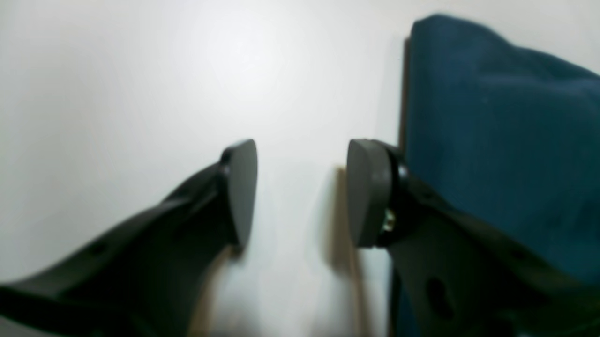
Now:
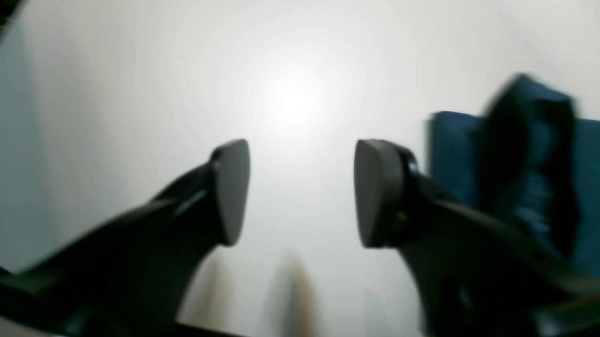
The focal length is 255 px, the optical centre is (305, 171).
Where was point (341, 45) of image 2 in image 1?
out of view
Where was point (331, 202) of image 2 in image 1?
hidden
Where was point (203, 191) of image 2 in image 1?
on the gripper
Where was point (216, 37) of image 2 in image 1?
out of view
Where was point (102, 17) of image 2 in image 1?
out of view
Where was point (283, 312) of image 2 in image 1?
out of view
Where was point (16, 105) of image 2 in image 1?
out of view
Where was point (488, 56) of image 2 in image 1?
out of view
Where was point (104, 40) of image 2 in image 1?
out of view
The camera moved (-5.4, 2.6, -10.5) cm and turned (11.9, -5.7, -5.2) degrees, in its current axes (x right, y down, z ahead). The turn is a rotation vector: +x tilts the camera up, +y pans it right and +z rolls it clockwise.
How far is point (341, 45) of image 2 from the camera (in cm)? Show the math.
In image 1: out of view, so can't triangulate
Depth by eye: about 24.4 cm
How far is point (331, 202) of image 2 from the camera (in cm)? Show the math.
In image 1: hidden, so can't triangulate
Depth by eye: about 20.8 cm
